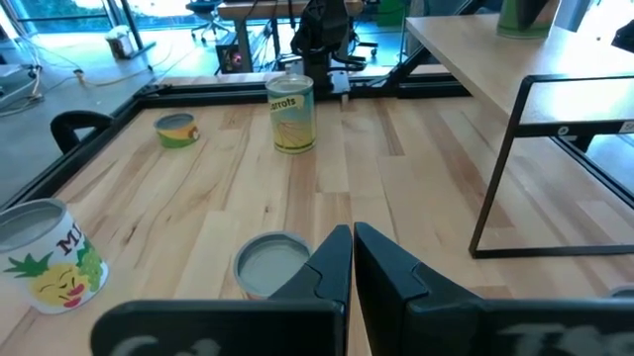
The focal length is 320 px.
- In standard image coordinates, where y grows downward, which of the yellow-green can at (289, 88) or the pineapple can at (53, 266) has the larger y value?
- The pineapple can
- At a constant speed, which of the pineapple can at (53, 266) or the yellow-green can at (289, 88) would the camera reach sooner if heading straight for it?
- The pineapple can
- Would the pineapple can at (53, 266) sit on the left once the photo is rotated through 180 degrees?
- No
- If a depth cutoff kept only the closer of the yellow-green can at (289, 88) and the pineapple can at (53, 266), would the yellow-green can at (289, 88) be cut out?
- Yes
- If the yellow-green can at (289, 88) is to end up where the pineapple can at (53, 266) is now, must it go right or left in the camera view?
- Left
